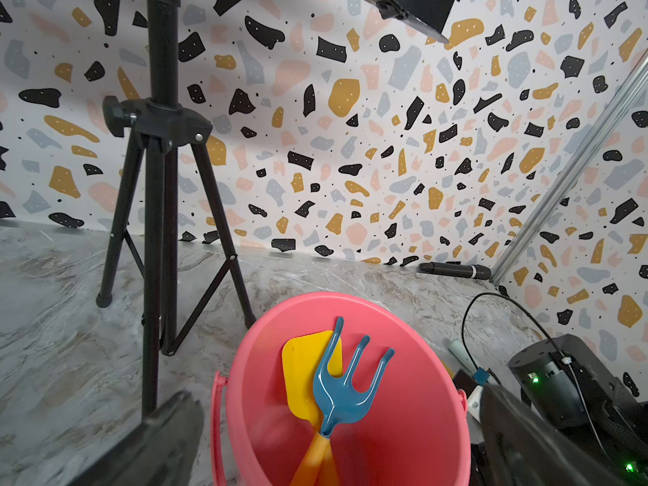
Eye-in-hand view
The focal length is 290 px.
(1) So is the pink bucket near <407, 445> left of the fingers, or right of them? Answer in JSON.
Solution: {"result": "right"}
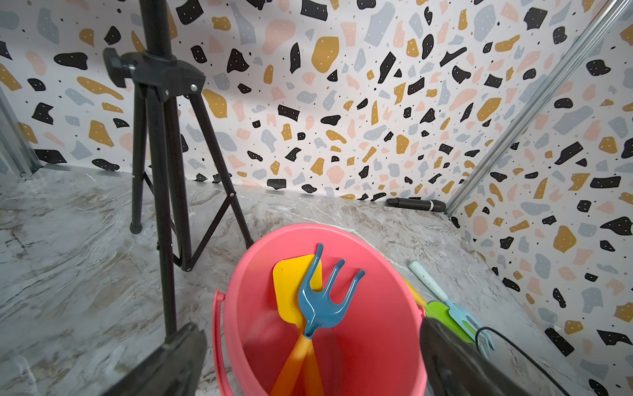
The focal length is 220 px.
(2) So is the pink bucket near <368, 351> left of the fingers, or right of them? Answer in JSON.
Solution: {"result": "right"}
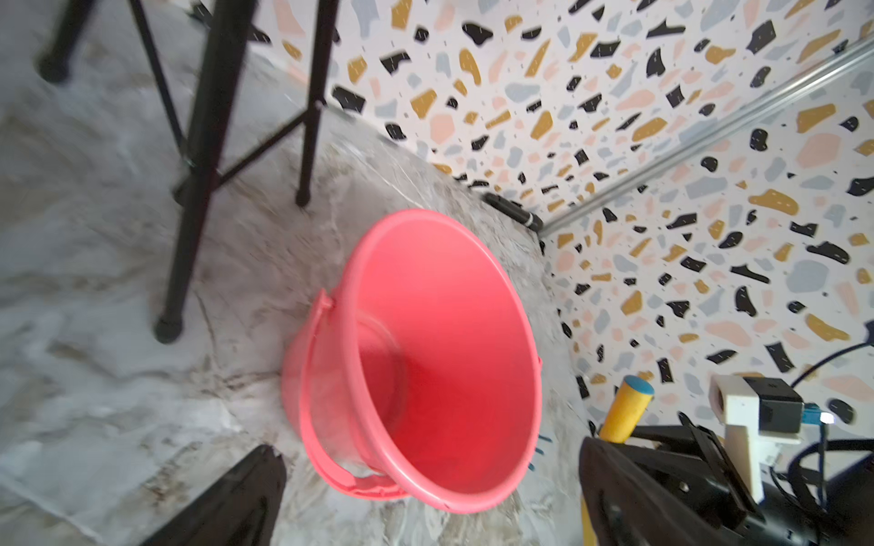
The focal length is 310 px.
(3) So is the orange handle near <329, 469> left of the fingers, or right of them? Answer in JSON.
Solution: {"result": "left"}
